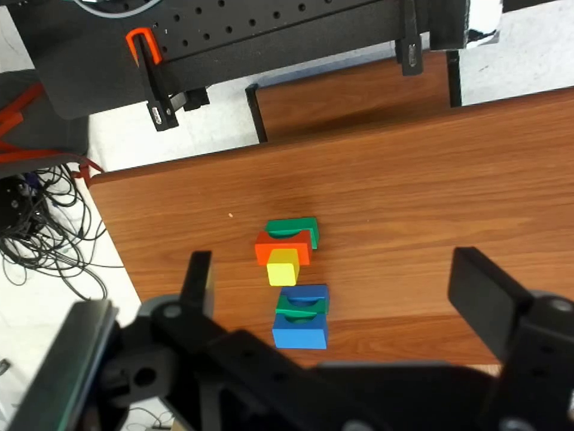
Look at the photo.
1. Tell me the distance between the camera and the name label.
Not in view
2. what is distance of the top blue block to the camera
50.5 centimeters
